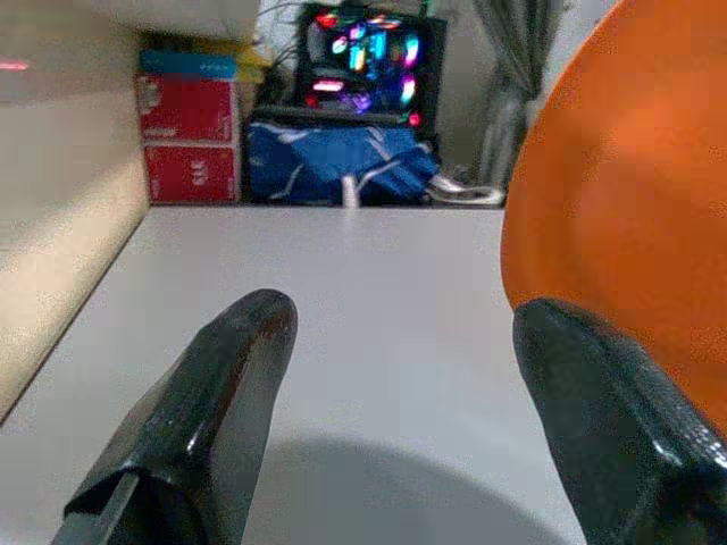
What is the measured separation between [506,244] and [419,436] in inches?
5.65

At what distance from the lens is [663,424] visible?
6.0 cm

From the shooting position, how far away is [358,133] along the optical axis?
0.88m

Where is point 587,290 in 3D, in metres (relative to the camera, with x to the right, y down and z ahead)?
(0.133, 0.011, 0.278)

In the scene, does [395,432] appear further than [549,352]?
Yes

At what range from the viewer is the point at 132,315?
437 millimetres

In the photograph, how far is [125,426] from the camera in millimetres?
64

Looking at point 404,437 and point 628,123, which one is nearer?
point 628,123

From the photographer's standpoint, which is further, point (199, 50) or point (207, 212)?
point (199, 50)

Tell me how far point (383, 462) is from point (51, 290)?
328 mm

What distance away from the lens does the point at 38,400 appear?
1.062 ft

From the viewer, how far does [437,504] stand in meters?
0.27

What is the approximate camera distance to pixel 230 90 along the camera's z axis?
2.556 feet

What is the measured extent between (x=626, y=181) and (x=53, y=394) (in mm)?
403

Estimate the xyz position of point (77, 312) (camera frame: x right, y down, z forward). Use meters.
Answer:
(-0.290, 0.041, 0.460)

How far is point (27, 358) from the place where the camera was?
1.175ft

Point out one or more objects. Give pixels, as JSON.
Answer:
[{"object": "lit computer", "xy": [368, 50]}]

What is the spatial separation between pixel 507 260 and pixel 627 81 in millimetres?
122
